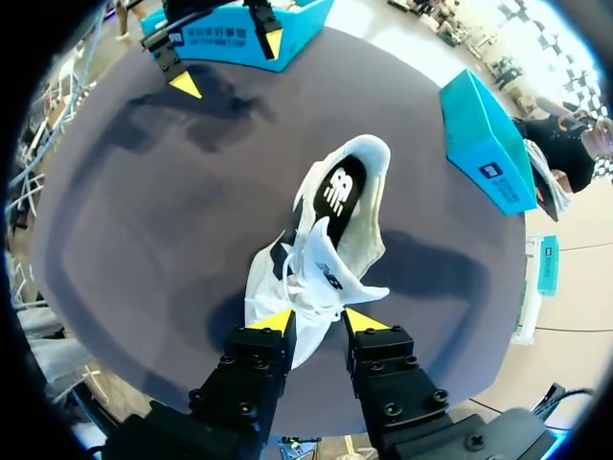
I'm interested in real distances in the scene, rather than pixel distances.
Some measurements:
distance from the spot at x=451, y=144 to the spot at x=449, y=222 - 8 inches
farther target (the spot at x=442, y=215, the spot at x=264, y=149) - the spot at x=442, y=215
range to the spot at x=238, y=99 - 10 inches
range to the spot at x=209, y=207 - 9 inches
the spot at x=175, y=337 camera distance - 8 inches
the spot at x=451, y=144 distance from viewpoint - 15 inches
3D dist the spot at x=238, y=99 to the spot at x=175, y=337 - 15 inches
